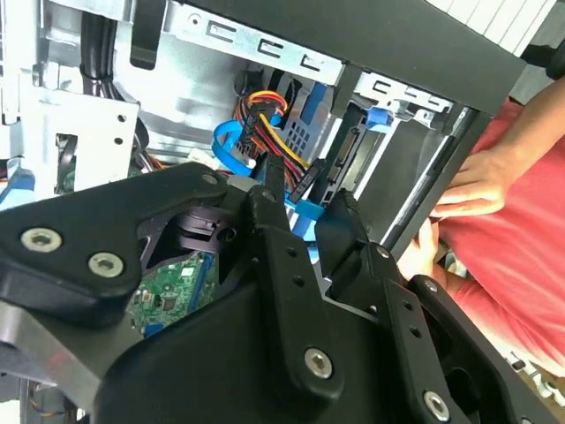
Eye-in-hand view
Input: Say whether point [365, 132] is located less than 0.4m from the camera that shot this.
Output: yes
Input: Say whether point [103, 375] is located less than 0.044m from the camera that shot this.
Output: no
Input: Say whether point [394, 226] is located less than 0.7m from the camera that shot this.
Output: yes
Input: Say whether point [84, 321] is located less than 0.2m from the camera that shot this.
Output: yes
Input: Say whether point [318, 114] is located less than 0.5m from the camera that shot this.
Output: yes
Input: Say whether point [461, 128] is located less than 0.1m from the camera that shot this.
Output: no
